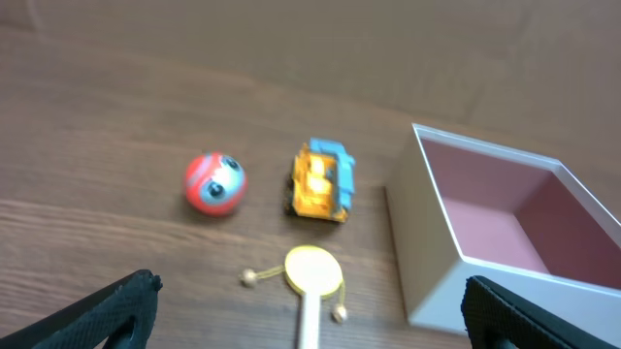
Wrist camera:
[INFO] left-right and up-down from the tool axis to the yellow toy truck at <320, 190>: right 0.8 cm and down 7.2 cm
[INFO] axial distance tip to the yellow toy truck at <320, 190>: 19.0 cm
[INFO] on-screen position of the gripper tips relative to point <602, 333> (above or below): above
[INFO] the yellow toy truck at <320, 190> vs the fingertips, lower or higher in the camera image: higher
